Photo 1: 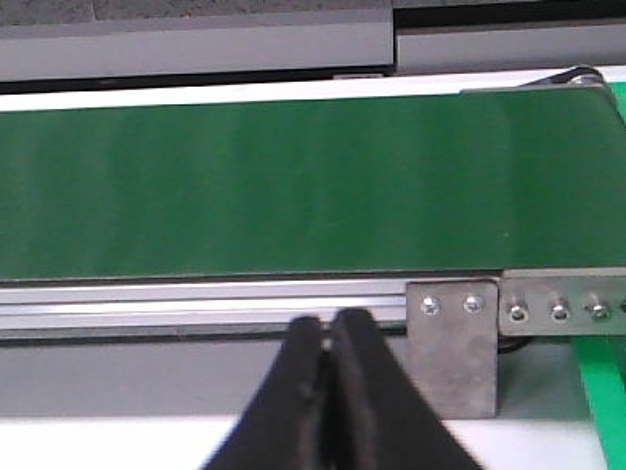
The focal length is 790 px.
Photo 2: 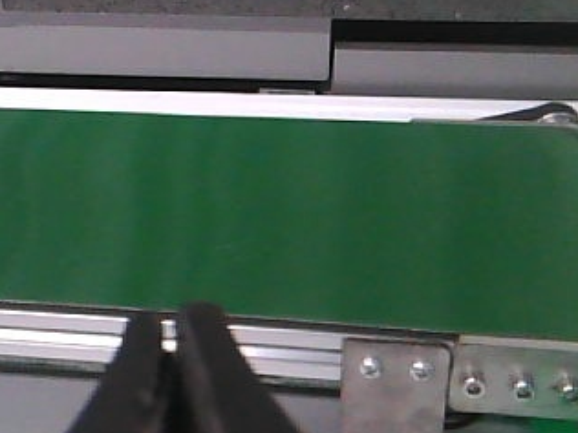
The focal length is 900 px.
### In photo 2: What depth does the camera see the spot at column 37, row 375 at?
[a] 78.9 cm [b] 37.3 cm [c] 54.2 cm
b

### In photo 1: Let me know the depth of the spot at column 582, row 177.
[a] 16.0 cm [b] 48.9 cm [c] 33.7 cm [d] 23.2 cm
c

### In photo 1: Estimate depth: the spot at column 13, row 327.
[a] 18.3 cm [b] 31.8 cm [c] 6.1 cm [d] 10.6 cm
b

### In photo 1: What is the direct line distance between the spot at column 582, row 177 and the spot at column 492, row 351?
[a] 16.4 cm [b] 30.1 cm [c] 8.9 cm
c

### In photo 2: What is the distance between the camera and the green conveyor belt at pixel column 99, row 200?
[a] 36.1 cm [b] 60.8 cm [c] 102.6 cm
a

